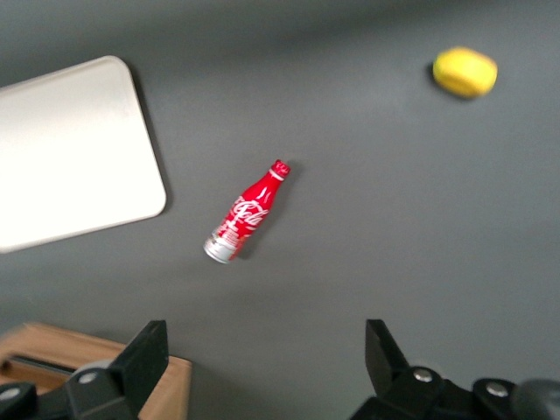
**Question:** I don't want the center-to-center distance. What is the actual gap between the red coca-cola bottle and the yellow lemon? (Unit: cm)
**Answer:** 24

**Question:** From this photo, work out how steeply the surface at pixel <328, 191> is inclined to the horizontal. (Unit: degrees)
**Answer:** 0

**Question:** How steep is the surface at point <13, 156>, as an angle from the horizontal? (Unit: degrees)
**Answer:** 0

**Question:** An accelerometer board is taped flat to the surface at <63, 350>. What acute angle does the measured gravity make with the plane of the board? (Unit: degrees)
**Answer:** 2

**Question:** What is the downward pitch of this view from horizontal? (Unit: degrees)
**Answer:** 77

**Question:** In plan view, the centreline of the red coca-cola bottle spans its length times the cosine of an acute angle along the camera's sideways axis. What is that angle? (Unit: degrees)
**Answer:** 53

